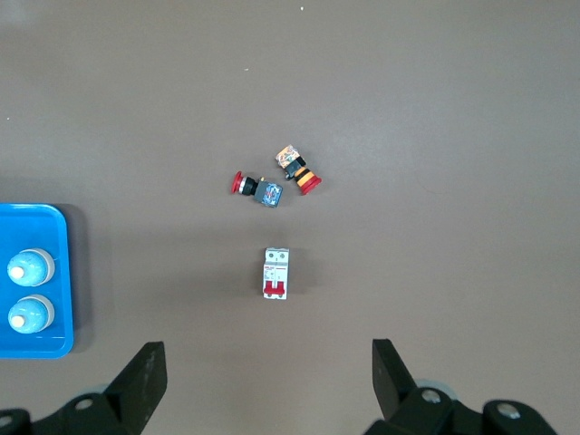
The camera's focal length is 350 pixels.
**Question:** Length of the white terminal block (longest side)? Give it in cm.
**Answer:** 7.6

